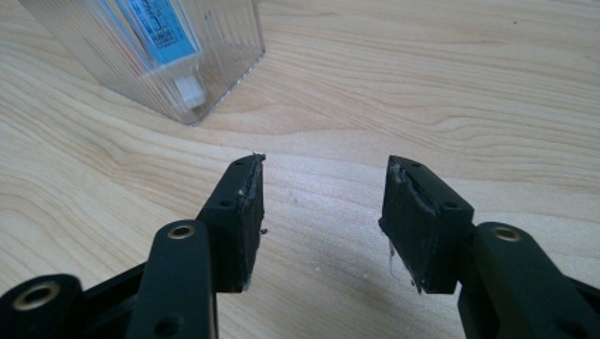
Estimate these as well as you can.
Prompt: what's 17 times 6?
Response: 17 times 6 is 102.

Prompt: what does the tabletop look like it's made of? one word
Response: Wood

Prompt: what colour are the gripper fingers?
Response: The gripper fingers are black.

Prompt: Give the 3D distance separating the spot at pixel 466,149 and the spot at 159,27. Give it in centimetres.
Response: 15.7

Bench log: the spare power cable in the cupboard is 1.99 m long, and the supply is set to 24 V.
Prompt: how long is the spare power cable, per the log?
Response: The log gives the spare power cable as 1.99 m long.

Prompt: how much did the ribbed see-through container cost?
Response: Can't tell from the photo.

